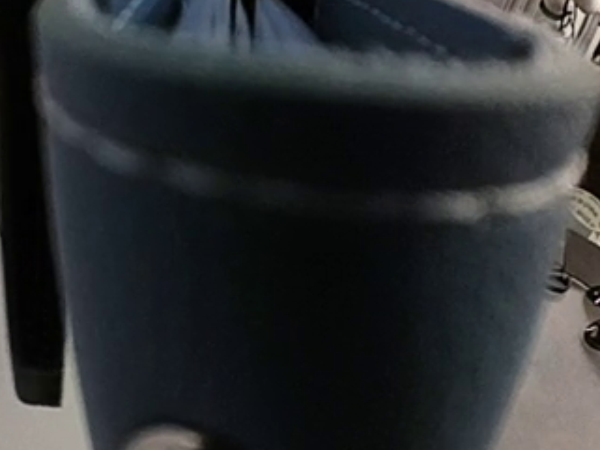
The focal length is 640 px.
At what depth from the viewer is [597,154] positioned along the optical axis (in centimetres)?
192.0

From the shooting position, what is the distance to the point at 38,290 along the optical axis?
6.5cm

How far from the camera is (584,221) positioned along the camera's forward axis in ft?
2.773

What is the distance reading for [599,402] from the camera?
0.616 metres

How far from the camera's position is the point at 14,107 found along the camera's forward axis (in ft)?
0.232

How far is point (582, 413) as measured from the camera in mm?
595

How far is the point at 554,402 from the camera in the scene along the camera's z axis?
1.960ft

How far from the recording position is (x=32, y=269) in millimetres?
66

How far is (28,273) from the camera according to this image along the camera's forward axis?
66 millimetres
